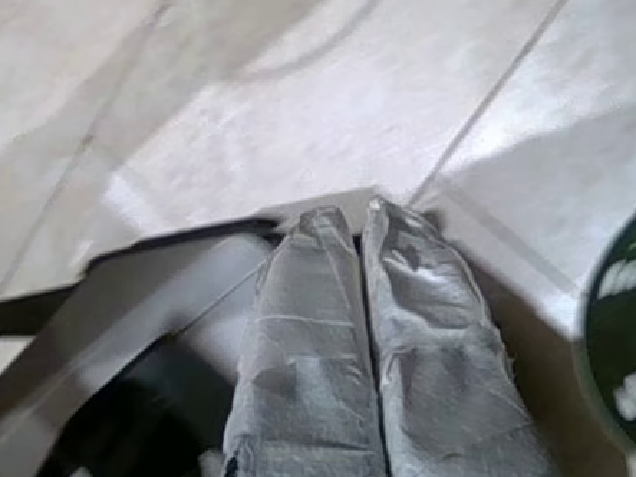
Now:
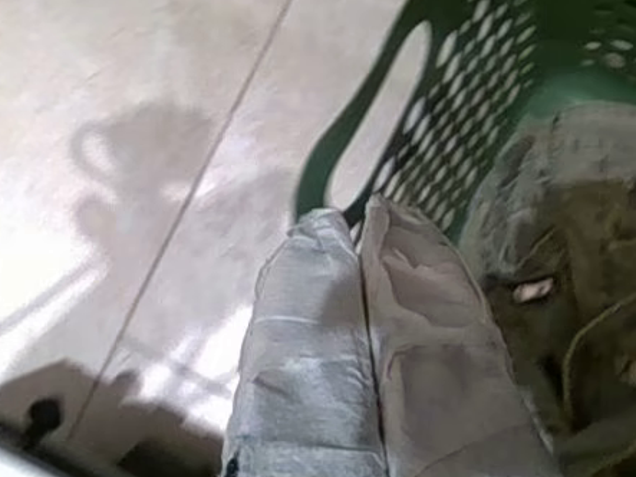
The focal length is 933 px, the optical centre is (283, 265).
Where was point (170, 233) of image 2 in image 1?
[502, 79]
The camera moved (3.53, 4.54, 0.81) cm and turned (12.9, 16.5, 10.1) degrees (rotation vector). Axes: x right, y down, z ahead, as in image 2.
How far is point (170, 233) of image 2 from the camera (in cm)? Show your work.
Match in image 1: (502, 79)
Lens distortion: small
Corrected for the turn = (502, 79) rotated by (-12.9, -16.5, -10.1) degrees = (212, 283)
Disparity in y = 283 - 233 = 50 px
Pixels from centre = 283 - 265 = 18 px
Depth = (focal length × move down - pixels from centre × move ahead) / disparity = (933 × 4.54 - 18 × 0.81) / 50 = (4235.82 - 14.58) / 50 = 4221.24 / 50 = 84.4 cm
